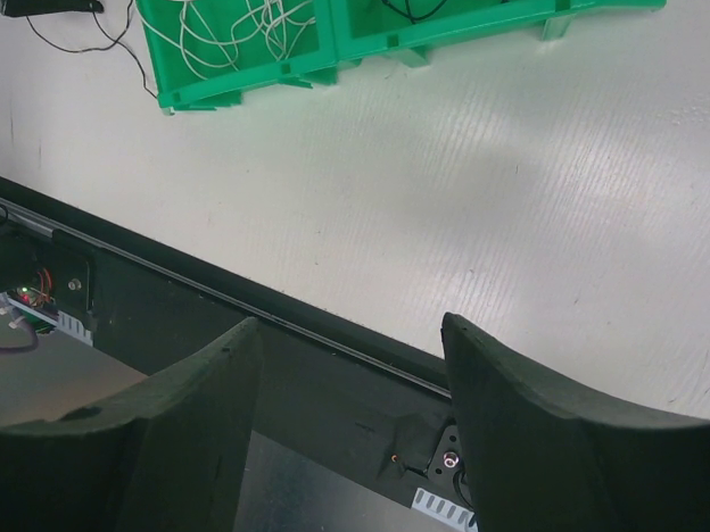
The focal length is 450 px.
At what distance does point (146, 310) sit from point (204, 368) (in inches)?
16.91

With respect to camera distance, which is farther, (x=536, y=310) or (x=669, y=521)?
(x=536, y=310)

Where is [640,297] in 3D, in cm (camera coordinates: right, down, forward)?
(20.4, 2.2, 31.3)

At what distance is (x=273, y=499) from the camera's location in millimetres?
492

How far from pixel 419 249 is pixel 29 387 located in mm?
580

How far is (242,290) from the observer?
43.5 centimetres

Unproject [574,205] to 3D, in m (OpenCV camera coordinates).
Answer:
(0.155, -0.043, 0.312)

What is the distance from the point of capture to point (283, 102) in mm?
366

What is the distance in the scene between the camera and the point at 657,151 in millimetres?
286

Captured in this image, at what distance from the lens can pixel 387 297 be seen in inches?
15.03

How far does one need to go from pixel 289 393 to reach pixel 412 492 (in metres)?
0.152

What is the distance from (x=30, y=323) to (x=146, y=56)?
38.3 cm

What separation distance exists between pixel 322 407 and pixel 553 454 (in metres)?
0.386

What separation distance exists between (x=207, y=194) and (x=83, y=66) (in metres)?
0.176

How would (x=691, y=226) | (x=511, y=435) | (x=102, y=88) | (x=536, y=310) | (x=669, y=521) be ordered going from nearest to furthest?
(x=669, y=521) < (x=511, y=435) < (x=691, y=226) < (x=536, y=310) < (x=102, y=88)

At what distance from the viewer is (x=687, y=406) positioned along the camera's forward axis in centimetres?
32.1

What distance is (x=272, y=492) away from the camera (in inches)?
19.29

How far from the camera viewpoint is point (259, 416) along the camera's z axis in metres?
0.463

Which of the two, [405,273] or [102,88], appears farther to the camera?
[102,88]

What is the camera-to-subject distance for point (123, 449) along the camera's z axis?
0.198 ft

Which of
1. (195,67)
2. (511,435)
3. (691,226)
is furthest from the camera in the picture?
(195,67)

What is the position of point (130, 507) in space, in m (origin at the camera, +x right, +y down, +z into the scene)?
(-0.032, 0.035, 0.063)

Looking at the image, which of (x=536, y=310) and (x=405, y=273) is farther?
(x=405, y=273)
